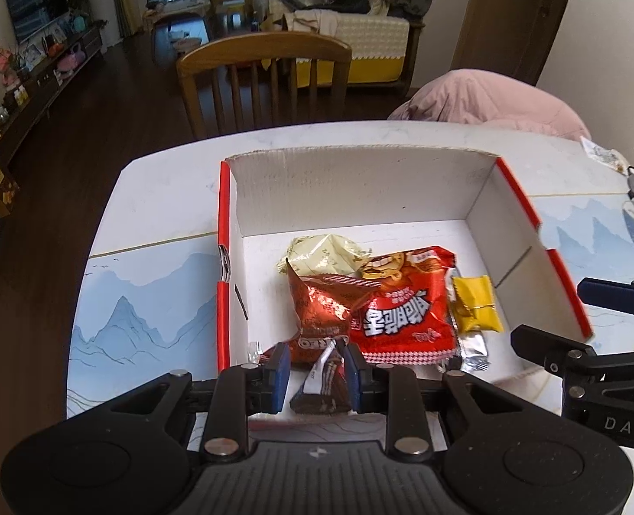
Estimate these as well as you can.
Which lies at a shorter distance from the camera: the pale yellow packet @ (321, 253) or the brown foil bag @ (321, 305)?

I'd say the brown foil bag.

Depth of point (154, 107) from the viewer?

188.3 cm, roughly.

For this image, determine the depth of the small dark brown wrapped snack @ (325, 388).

Looks like 21.4 cm.

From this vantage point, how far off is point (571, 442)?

Its depth is about 4.6 cm.

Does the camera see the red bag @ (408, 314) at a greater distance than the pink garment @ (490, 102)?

No.

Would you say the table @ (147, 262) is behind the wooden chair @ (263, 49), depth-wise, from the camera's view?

No.

